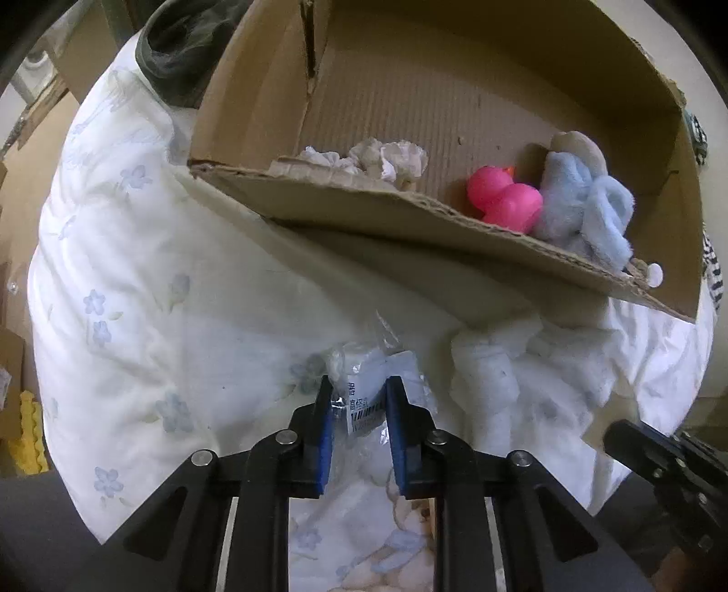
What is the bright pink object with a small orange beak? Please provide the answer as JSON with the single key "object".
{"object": "toy duck"}
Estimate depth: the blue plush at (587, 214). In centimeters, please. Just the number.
11.0
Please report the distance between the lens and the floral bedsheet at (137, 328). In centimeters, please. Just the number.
10.6
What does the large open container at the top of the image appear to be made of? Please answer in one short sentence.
It appears to be made of brown corrugated cardboard.
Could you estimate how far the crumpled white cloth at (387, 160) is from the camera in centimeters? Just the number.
10.9
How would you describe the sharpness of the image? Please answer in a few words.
Slightly soft and grainy.
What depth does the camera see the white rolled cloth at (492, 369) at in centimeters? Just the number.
11.2
